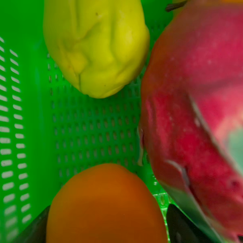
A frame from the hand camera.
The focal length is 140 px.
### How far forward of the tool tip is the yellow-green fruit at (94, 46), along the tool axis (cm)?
2.1 centimetres

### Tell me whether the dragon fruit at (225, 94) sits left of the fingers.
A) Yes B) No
B)

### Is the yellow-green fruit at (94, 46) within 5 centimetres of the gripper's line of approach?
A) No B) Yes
A)

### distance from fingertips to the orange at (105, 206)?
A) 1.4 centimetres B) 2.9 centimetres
B)

